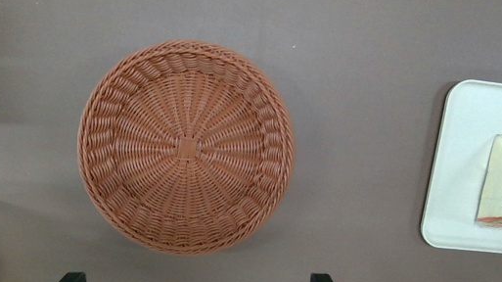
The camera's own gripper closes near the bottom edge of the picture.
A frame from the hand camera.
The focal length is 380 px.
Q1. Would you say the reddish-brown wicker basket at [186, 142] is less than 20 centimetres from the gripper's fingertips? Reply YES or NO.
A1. NO

